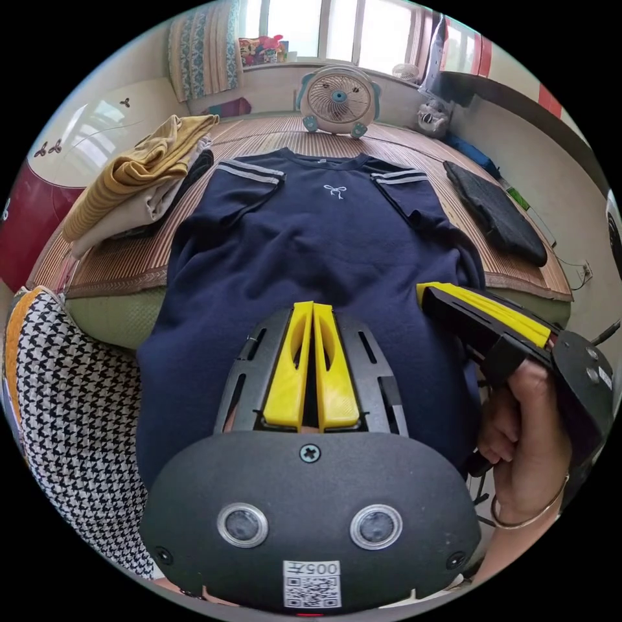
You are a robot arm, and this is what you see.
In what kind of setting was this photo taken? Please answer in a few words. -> An indoor room, apparently a bedroom.
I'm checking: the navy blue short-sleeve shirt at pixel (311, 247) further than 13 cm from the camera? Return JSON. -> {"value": true}
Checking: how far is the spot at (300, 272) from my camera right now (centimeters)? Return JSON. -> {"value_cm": 21.9}
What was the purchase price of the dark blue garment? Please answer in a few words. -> The photo cannot tell.
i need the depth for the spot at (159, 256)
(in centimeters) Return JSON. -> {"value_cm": 22.6}
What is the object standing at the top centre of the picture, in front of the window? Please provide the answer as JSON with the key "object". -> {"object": "electric fan"}
